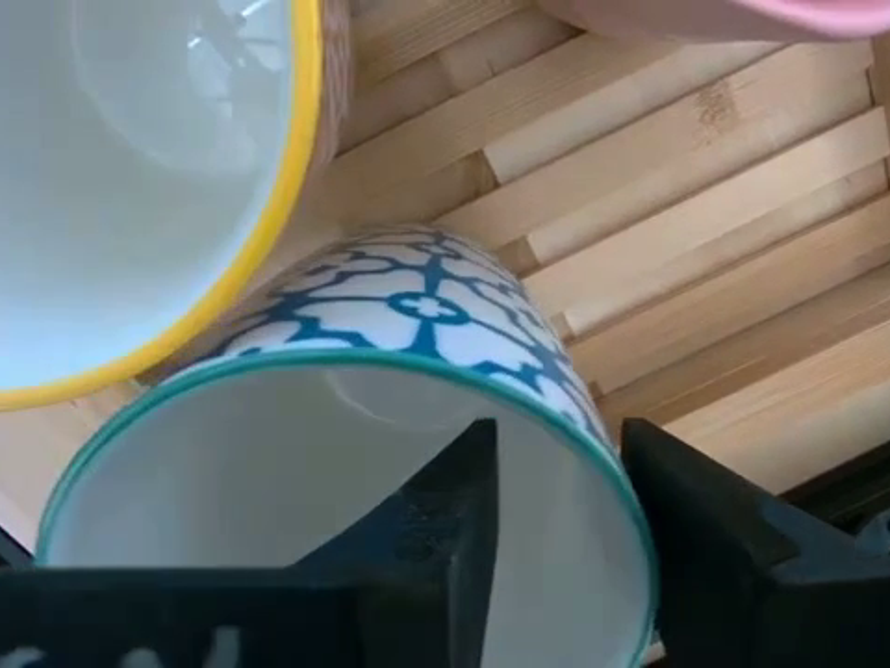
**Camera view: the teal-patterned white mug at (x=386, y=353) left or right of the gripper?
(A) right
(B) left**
(B) left

